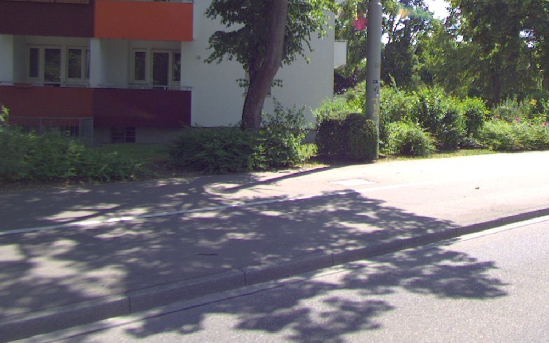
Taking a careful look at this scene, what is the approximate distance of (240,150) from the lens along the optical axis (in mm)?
10689

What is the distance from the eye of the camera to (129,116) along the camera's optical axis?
683 inches

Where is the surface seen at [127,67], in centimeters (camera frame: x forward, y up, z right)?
(1823, 329, -478)

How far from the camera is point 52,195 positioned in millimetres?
7846

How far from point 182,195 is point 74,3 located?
11447 mm

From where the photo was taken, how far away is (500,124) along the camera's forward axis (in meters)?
16.7

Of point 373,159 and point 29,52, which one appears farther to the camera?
point 29,52

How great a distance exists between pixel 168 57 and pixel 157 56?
15.2 inches

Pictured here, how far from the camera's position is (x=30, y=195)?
7803mm

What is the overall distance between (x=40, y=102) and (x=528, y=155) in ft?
47.5

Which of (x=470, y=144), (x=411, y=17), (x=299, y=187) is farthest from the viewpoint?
(x=411, y=17)

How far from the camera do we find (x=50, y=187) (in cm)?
836

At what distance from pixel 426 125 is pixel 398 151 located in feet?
4.80

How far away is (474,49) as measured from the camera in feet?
123

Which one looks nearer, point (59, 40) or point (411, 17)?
point (59, 40)

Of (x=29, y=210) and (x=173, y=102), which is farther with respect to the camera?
(x=173, y=102)

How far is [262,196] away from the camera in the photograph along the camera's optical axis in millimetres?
8030

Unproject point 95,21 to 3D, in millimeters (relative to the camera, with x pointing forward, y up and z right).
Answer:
(17007, 4447, -5464)

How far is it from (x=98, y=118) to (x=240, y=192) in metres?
10.5

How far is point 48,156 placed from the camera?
29.5ft

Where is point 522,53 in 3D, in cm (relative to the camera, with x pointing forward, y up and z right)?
(3291, 719, 1588)

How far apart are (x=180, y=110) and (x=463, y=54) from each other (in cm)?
3147

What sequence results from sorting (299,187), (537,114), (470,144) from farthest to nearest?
(537,114)
(470,144)
(299,187)
